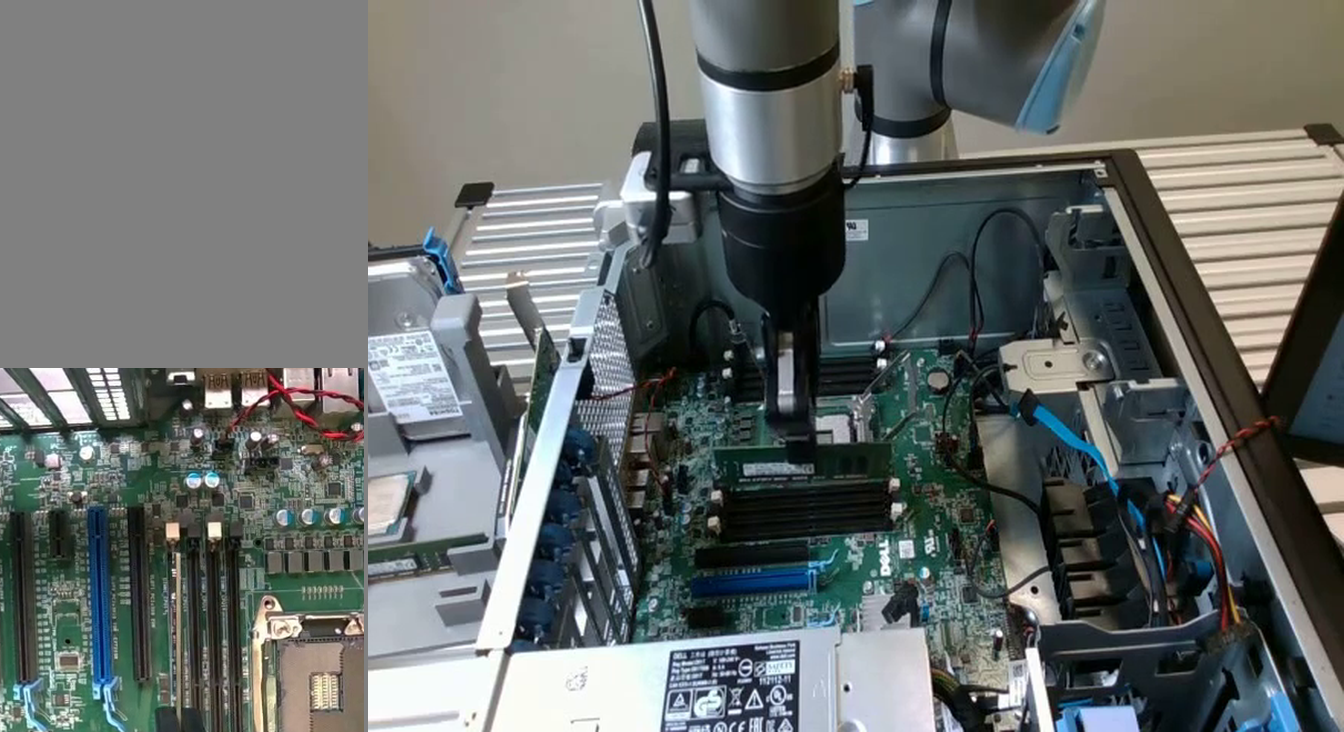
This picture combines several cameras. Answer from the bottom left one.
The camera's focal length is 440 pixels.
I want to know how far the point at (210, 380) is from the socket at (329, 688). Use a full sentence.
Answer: The estimated distance from the socket at (329, 688) to the point at (210, 380) is 16.9 cm.
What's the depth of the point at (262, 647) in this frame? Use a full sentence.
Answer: The depth of the point at (262, 647) is 23.3 cm.
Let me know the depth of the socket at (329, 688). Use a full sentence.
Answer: The distance between the lens and the socket at (329, 688) is 23.4 cm.
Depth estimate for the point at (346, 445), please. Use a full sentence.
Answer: In camera coordinates, the point at (346, 445) has a depth of 23.7 cm.
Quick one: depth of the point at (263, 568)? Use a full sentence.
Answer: The point at (263, 568) appears at a camera distance of 23.4 cm.
